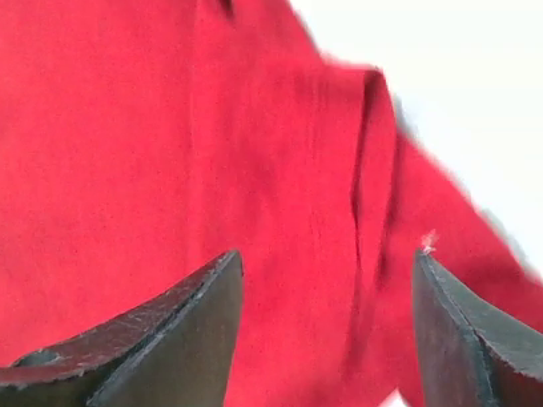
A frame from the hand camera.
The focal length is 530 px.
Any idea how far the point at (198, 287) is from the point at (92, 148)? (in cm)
approx. 21.1 centimeters
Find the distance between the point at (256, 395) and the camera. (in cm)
approx. 28.8 centimeters
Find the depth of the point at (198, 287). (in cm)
approx. 11.7 centimeters
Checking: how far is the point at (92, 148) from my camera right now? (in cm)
approx. 30.5 centimeters
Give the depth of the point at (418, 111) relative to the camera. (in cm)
approx. 25.4 centimeters
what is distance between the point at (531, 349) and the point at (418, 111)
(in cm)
approx. 19.4 centimeters
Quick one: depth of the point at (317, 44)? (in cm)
approx. 26.3 centimeters
